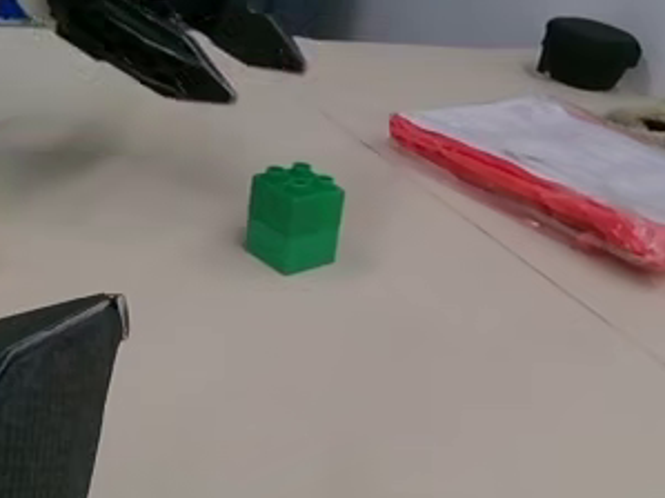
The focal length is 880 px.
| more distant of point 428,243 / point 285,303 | Point 428,243 |
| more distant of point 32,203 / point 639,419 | Point 32,203 |
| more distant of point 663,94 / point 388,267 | Point 663,94 |
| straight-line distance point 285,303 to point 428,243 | 10.6 cm |
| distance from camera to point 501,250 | 44.7 cm |
